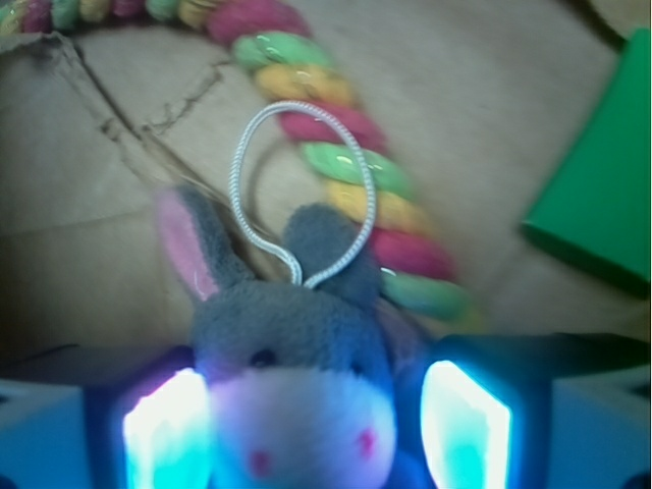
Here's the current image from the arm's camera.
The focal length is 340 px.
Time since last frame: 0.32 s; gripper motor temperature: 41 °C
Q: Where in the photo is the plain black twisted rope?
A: The twisted rope is not plain black but pink, green and yellow, and it runs from the top left down toward the middle right.
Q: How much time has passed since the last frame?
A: 0.32 s has passed since the last frame.
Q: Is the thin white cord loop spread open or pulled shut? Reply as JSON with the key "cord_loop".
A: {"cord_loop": "open"}
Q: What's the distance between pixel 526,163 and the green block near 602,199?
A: 2.1 centimeters
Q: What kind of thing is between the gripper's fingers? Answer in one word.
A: Plush
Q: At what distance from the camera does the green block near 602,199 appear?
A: 6.5 centimeters
